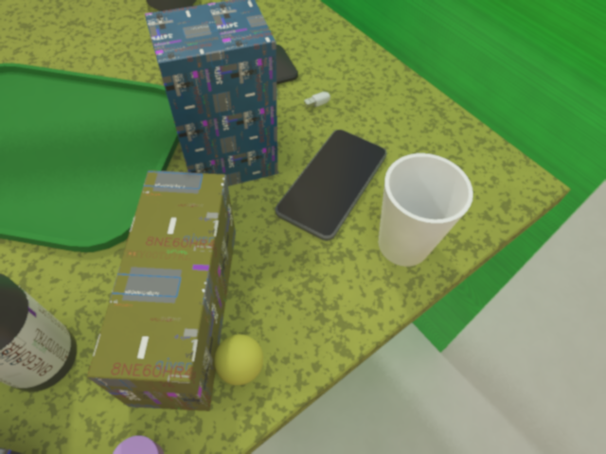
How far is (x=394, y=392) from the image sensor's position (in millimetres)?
1154

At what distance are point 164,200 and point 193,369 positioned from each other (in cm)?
13.8

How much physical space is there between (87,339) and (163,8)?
1.593 ft

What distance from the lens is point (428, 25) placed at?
694 mm

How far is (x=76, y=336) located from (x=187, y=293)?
147 millimetres

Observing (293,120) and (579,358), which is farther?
(579,358)

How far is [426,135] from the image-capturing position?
1.783ft

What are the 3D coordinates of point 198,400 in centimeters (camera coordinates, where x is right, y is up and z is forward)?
(-7.7, -12.8, 33.3)

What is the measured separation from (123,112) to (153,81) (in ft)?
0.211

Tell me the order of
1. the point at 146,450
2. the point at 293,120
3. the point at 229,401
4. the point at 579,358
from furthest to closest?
1. the point at 579,358
2. the point at 293,120
3. the point at 229,401
4. the point at 146,450

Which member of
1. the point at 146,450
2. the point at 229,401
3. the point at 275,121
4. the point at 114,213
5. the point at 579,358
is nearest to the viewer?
the point at 146,450

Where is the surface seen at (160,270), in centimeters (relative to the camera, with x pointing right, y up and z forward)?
(-10.4, -3.1, 33.1)

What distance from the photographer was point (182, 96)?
375 millimetres

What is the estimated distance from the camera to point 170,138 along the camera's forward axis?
51.0 cm

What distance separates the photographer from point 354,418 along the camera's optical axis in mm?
1118

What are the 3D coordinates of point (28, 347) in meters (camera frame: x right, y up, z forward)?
(-0.195, -0.086, 0.322)

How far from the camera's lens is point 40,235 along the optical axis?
437 mm

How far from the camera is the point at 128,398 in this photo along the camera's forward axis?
339 millimetres

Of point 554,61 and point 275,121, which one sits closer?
point 275,121

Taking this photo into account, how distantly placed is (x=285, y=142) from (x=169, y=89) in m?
0.186

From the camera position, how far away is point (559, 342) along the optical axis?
1.242 metres

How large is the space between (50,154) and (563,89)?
24.51 inches
